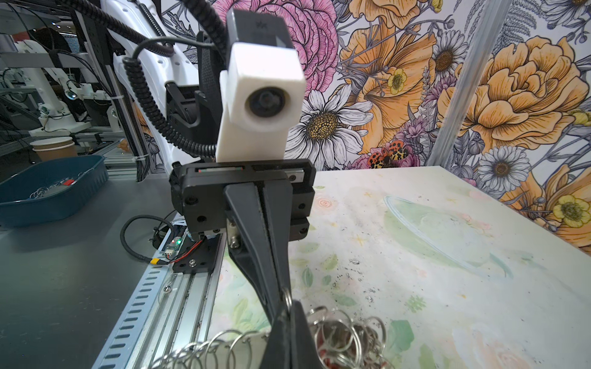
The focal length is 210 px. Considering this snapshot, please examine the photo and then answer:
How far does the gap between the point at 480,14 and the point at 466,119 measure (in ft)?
0.859

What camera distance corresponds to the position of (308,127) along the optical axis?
26.58 inches

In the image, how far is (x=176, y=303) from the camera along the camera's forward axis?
1.043 ft

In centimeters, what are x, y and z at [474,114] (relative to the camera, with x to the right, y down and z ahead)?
(58.5, -23.8, 65.3)

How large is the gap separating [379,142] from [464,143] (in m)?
0.268

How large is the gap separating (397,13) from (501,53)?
0.312 meters

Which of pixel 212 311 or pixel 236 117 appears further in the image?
pixel 212 311

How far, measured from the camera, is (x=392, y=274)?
36.2 cm

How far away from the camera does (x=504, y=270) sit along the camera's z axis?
372 millimetres

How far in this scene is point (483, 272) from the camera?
1.204 feet

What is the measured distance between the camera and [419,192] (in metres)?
0.587

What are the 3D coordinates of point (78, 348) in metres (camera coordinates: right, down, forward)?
(-0.274, 0.186, 0.267)

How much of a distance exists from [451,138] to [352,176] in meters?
0.392

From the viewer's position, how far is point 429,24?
57.4 centimetres

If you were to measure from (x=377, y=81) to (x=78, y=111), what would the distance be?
4.284ft

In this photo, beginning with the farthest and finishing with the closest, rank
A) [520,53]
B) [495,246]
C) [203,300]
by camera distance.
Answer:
[520,53]
[495,246]
[203,300]

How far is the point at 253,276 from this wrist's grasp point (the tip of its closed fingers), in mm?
50

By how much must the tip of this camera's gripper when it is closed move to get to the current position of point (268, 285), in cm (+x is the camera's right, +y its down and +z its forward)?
(-1.0, -0.7, 1.3)

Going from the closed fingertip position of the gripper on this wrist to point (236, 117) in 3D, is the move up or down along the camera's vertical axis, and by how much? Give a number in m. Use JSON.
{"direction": "up", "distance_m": 0.085}

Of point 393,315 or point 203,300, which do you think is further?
point 203,300

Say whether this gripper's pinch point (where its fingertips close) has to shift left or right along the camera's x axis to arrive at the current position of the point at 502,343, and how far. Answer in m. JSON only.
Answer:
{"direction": "right", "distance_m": 0.285}

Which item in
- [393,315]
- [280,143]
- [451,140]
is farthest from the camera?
[451,140]

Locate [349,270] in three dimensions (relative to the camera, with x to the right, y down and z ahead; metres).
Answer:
(0.107, 0.126, 0.369)

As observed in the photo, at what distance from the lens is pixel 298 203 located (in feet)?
0.585

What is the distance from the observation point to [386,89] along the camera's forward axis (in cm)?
64.5

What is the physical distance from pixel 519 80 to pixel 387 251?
0.569 m

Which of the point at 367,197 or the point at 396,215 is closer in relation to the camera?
the point at 396,215
